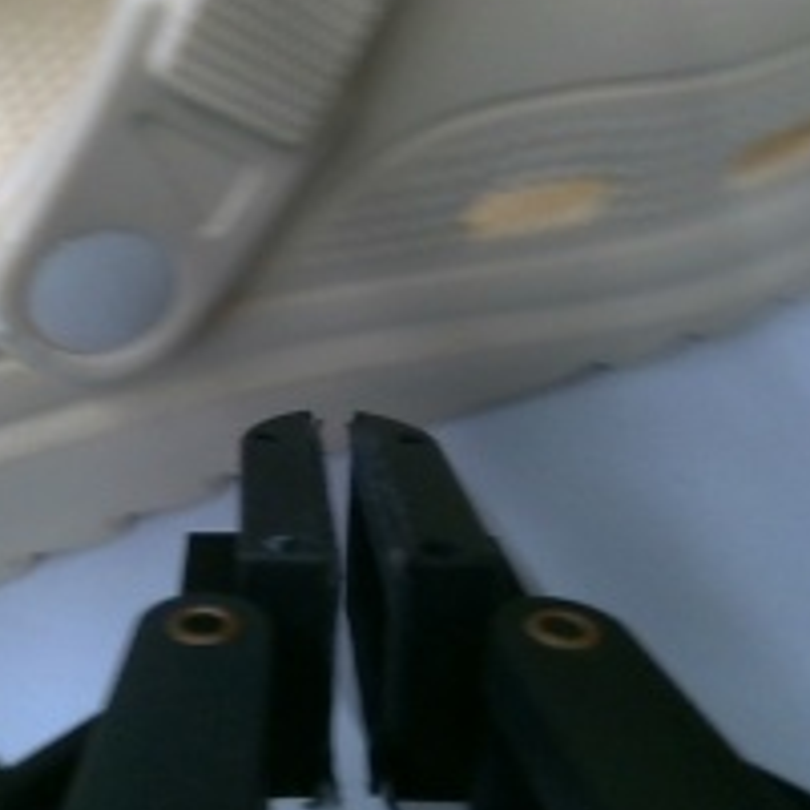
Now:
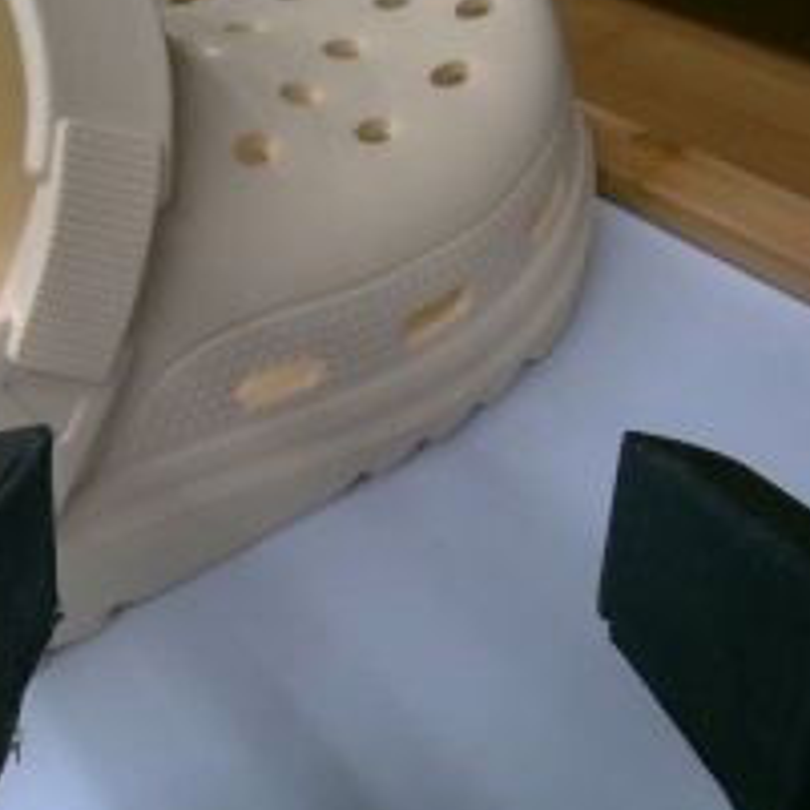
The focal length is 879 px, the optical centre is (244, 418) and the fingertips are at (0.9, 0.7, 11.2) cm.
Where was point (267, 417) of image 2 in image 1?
[504, 257]
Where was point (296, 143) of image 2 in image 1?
out of view
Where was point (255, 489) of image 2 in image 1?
[454, 354]
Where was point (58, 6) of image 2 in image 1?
out of view
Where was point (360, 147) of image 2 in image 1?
out of view
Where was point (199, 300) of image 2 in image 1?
[460, 48]
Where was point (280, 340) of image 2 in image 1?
[558, 139]
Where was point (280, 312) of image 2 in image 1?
[574, 93]
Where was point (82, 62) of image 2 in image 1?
out of view
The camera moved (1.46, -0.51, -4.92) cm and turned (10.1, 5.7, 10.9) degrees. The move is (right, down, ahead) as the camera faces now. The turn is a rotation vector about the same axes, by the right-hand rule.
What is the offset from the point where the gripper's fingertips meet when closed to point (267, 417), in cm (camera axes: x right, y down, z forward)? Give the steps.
Match in image 1: (504, 257)
Lens distortion: small
Corrected for the turn = (504, 257) rotated by (-10.1, -5.7, -10.9) degrees = (388, 379)
Parallax in x = 388 - 267 = 121 px
Pixels from centre = 388 - 244 = 144 px
Depth = (focal length * move right - pixels from centre * move ahead) / parallax = (879 * 1.46 - 144 * (-4.92)) / 121 = (1283.34 - (-708.48)) / 121 = 1991.82 / 121 = 16.5 cm
Right of the camera = (x - centre x) * depth / focal length = (267 - 244) * 16.5 / 879 = 0.4 cm
Down from the camera = (y - centre y) * depth / focal length = (417 - 418) * 16.5 / 879 = 0.0 cm
Offset = (right, down, depth) - fingertips = (0.4, 0.0, 16.5) - (0.9, 0.7, 11.2) = (-0.5, -0.7, 5.3) cm
If I closed now, would that point be between the fingertips? no
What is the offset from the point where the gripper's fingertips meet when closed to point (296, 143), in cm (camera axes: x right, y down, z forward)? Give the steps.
Match in image 1: out of view, so can't triangulate
Depth by eye ≈ 15.7 cm
Right of the camera = (x - centre x) * depth / focal length = (296 - 244) * 15.7 / 879 = 0.9 cm
Down from the camera = (y - centre y) * depth / focal length = (143 - 418) * 15.7 / 879 = -4.9 cm
Offset = (right, down, depth) - fingertips = (0.9, -4.9, 15.7) - (0.9, 0.7, 11.2) = (0.0, -5.6, 4.5) cm
If I closed now, would that point be between the fingertips? no
